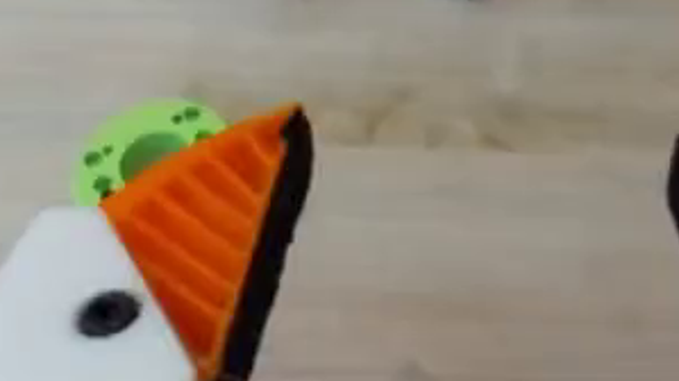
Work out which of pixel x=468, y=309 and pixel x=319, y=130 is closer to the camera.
Pixel x=468, y=309 is closer.

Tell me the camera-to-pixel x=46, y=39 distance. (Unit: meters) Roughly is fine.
0.57 metres.

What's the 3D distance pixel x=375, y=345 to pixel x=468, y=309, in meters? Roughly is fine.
Roughly 0.05 metres in a straight line.

